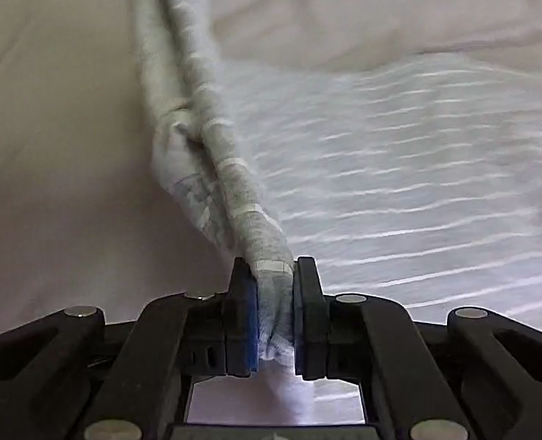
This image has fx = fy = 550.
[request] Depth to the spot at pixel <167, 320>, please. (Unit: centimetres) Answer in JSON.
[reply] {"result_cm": 9.2}
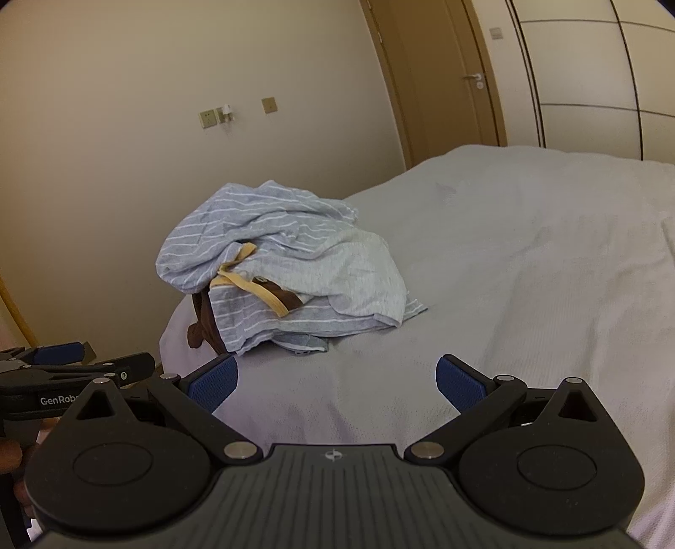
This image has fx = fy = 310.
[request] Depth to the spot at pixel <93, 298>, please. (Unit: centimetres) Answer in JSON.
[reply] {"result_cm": 102.6}
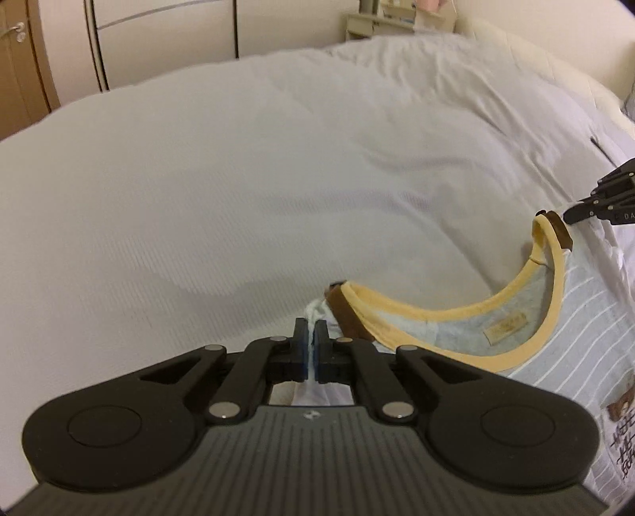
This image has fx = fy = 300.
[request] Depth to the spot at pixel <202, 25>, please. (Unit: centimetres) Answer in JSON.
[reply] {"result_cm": 112.1}
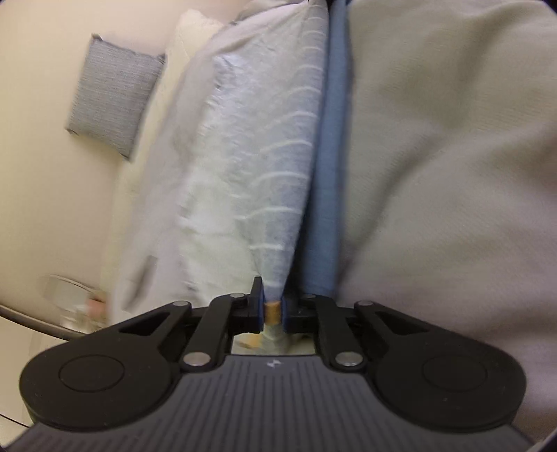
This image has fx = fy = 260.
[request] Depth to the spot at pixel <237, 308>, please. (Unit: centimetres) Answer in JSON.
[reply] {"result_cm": 10.0}
